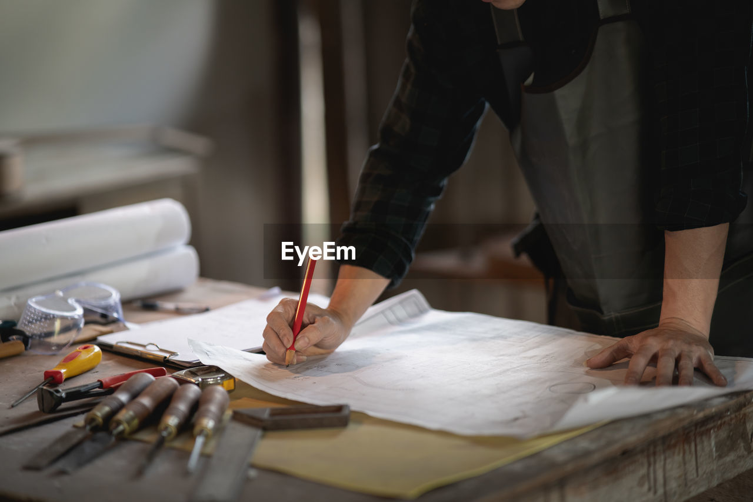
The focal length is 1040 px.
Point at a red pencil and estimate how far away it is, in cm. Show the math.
Location: (300, 310)
Edges: (286, 367), (312, 259)
Apparent size = sqrt((312 - 286)^2 + (367 - 259)^2) = 111 px
Physical size: about 16.9 cm
Depth = focal length * physical size / apparent size = 1040 * 16.9 / 111 = 158.3 cm
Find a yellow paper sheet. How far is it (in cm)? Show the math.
Location: (375, 453)
Edges: (134, 438), (593, 426)
Apparent size = sqrt((593 - 134)^2 + (438 - 426)^2) = 459 px
Physical size: about 54.4 cm
Depth = focal length * physical size / apparent size = 1040 * 54.4 / 459 = 123.3 cm
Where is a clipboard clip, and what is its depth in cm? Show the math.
Location: (145, 351)
Edges: (113, 344), (176, 355)
Apparent size = sqrt((176 - 113)^2 + (355 - 344)^2) = 64 px
Physical size: about 9.9 cm
Depth = focal length * physical size / apparent size = 1040 * 9.9 / 64 = 160.9 cm
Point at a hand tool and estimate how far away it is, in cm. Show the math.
Location: (91, 421)
Edges: (25, 468), (150, 375)
Apparent size = sqrt((150 - 25)^2 + (468 - 375)^2) = 156 px
Physical size: about 19.7 cm
Depth = focal length * physical size / apparent size = 1040 * 19.7 / 156 = 131.3 cm
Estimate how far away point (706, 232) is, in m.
1.488
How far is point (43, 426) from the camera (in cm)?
136.6
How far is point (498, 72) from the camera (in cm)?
176.9
